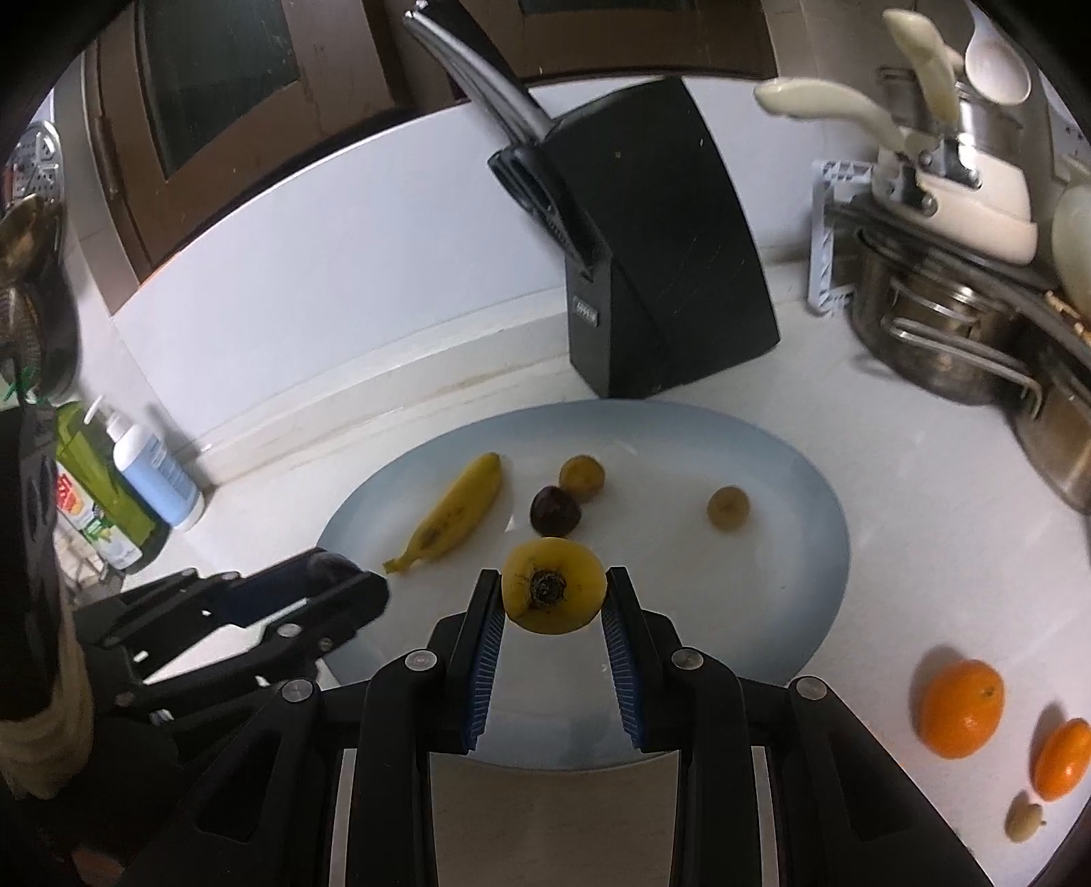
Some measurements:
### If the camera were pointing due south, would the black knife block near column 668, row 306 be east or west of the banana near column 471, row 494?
west

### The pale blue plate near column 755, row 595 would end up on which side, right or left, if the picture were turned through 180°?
left

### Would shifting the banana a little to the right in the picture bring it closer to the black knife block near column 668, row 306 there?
yes

